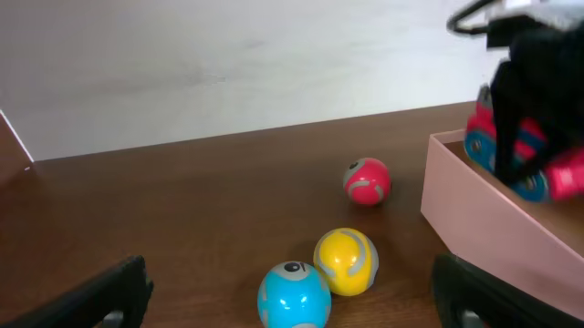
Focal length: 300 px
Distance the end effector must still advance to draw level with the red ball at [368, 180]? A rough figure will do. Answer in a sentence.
I'd say 234 mm.
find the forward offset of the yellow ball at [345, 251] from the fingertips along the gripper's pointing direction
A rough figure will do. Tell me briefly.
Estimated 121 mm.
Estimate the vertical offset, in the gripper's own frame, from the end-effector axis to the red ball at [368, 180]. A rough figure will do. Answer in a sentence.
In the gripper's own frame, the vertical correction needed to align with the red ball at [368, 180] is 98 mm down.
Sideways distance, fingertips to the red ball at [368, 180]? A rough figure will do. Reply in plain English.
Roughly 88 mm to the right for the red ball at [368, 180].
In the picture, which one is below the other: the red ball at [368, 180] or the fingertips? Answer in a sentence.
In the picture, the fingertips are below the red ball at [368, 180].
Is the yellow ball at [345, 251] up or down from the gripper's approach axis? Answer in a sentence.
In the tool frame, the vertical direction toward the yellow ball at [345, 251] is down.
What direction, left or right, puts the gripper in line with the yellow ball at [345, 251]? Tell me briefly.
From what I can see, right.
